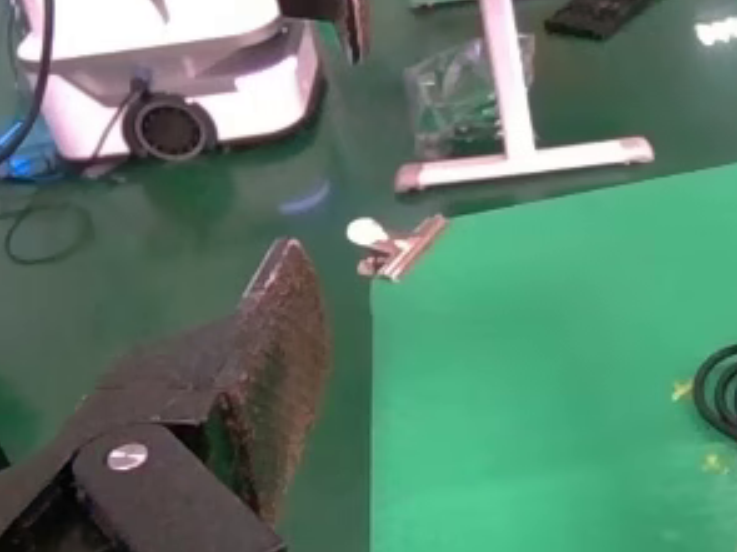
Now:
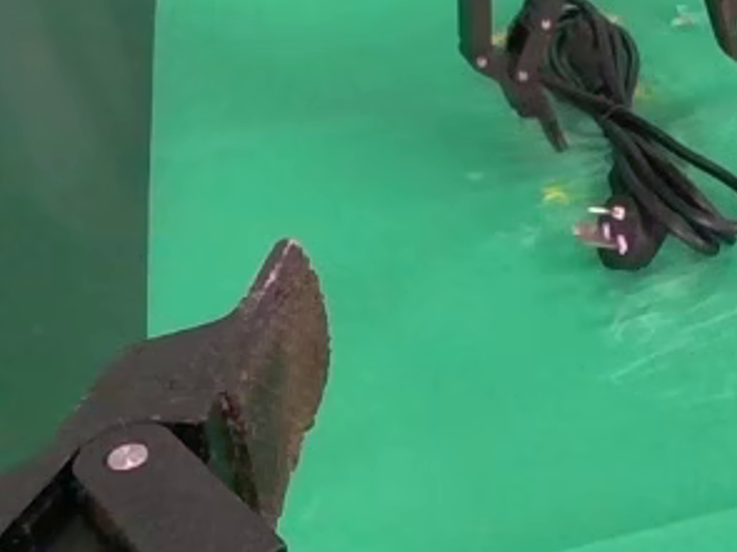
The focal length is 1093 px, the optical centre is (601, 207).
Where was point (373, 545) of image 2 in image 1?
out of view
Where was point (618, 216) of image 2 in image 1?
out of view
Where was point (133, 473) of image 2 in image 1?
on the gripper
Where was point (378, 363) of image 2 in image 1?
out of view
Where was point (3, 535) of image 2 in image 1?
on the gripper
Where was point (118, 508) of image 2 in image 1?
on the gripper
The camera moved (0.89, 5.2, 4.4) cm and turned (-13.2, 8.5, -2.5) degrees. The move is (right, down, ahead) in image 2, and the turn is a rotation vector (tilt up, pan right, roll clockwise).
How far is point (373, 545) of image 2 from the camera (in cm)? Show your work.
In image 1: out of view, so can't triangulate
Depth: about 40.7 cm
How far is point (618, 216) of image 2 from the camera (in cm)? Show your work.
In image 1: out of view, so can't triangulate
Depth: about 50.3 cm
